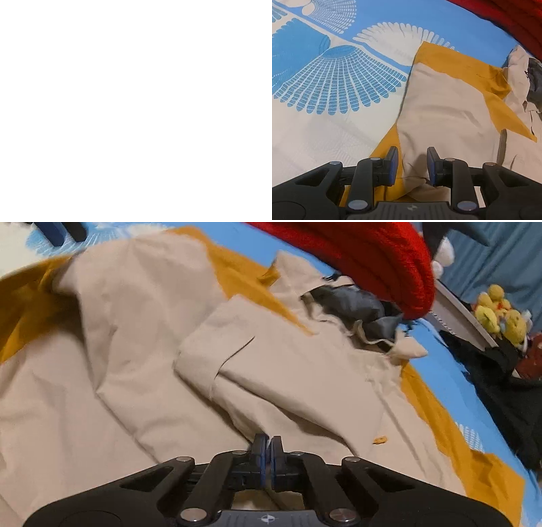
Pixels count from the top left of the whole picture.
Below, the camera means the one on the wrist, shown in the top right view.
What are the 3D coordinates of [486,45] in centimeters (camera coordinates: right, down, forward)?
(22.4, -18.1, 47.1)

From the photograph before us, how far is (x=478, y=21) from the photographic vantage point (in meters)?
0.54

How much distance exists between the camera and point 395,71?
31.9cm

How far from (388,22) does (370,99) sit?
210mm

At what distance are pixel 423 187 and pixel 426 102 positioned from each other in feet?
0.39

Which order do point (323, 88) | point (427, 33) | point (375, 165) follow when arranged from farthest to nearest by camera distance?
point (427, 33), point (323, 88), point (375, 165)

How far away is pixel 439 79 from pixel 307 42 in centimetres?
24.9

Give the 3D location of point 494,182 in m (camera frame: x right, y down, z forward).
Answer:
(0.040, 0.034, 0.074)

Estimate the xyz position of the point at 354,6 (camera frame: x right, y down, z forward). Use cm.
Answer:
(-12.9, -24.8, 38.8)

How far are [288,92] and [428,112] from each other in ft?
0.69

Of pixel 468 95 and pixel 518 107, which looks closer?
pixel 468 95

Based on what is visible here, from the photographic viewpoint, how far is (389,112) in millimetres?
276

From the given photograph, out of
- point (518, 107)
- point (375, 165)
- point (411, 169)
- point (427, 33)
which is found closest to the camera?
point (375, 165)

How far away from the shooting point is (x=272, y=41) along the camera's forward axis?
271 millimetres

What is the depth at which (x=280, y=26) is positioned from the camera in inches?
11.57

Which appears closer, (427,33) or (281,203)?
(281,203)

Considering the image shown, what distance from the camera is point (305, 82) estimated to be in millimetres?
255

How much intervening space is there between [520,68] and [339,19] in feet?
1.38

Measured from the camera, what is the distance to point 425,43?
0.34 m

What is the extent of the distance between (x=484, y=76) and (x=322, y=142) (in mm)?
330

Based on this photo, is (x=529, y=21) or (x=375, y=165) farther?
(x=529, y=21)

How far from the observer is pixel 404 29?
1.280 feet

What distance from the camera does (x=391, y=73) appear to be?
1.035ft
